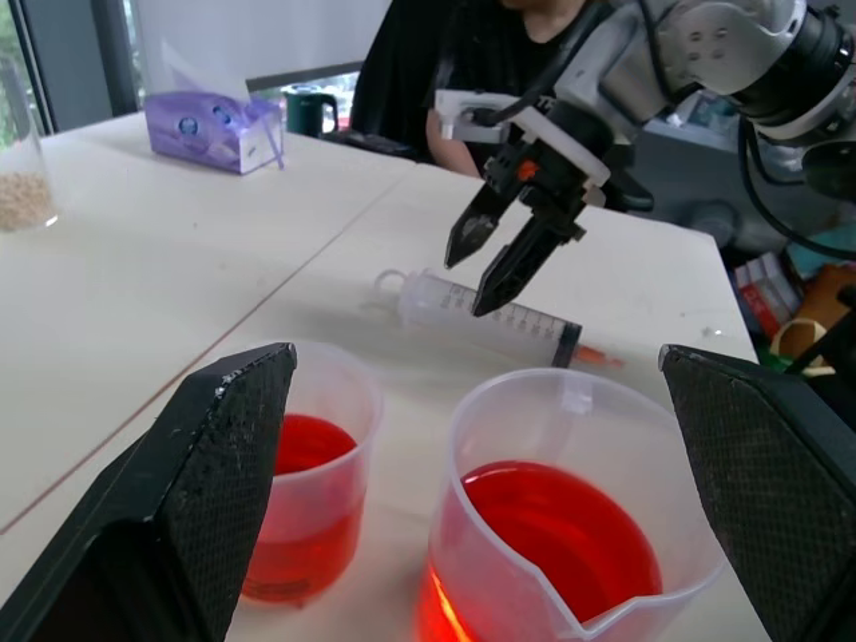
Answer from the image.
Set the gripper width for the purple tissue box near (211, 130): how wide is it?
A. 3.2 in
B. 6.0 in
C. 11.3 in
A
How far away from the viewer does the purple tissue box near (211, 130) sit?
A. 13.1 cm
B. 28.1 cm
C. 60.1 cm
C
